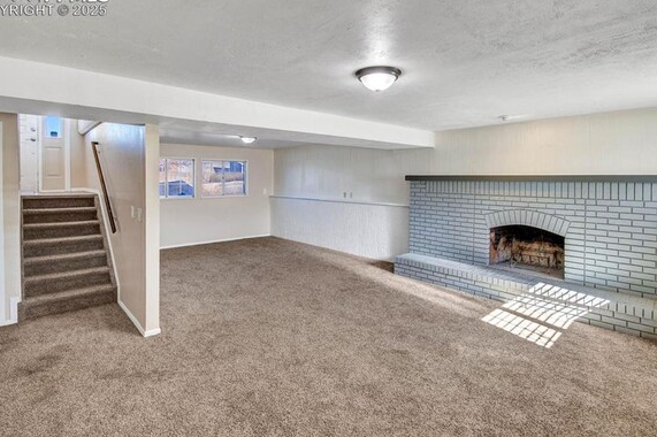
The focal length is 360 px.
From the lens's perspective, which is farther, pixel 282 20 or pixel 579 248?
pixel 579 248

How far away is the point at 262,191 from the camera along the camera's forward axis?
8.99 metres

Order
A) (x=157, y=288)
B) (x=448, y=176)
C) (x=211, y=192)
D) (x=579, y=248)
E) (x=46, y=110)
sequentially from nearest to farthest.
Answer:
(x=46, y=110), (x=157, y=288), (x=579, y=248), (x=448, y=176), (x=211, y=192)

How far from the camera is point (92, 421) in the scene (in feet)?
7.11

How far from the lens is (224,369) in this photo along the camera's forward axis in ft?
9.03

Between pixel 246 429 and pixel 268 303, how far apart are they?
7.20ft

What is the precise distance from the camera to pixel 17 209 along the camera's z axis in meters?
3.66

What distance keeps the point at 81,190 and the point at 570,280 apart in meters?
7.45

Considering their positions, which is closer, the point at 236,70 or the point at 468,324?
the point at 236,70

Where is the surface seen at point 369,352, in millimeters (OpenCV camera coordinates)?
(349, 1126, 3023)

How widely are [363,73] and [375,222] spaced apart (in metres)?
4.39

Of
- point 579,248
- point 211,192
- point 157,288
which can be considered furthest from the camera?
point 211,192

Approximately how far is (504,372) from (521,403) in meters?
0.39

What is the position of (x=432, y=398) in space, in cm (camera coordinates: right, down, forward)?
(69, 119, 238)

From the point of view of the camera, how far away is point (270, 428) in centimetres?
210

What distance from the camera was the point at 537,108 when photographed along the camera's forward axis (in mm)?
3665

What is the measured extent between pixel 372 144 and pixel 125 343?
12.1 feet

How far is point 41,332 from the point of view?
3410mm

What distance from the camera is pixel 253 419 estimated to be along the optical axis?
7.16ft

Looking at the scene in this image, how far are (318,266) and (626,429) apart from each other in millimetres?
4483

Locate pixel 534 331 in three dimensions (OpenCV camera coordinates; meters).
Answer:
(1.97, 1.08, 3.41)

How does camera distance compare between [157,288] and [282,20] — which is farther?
[157,288]

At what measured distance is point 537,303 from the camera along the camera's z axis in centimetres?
400
